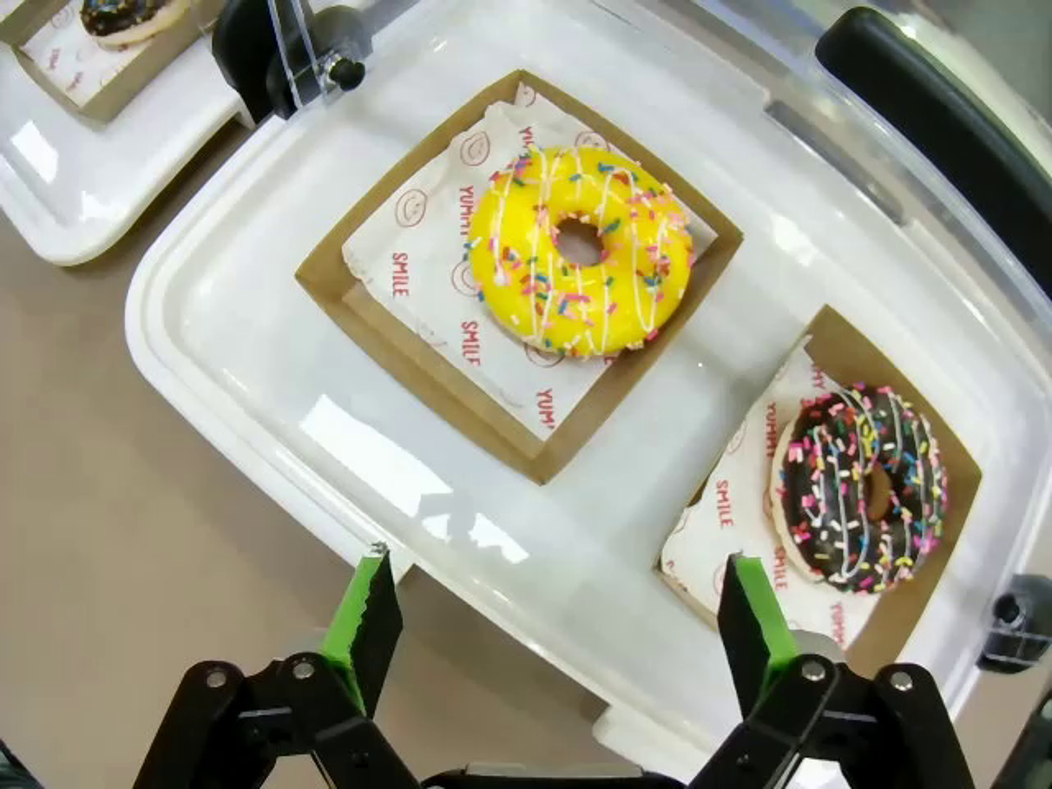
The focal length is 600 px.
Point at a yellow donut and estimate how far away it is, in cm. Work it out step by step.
Position in the image: (567, 308)
Endpoints: (468, 249), (690, 254)
Size in the image = √((690 - 468)² + (254 - 249)²) = 222 px
Real size ≈ 9.1 cm
Depth = focal length × real size / size in the image = 600 × 9.1 / 222 = 24.6 cm
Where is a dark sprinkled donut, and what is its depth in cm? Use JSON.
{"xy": [857, 428], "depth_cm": 22.7}
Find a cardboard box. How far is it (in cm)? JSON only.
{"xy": [406, 357], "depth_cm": 24.6}
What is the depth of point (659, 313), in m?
0.233
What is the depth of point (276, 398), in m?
0.236
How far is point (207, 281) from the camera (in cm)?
23.8
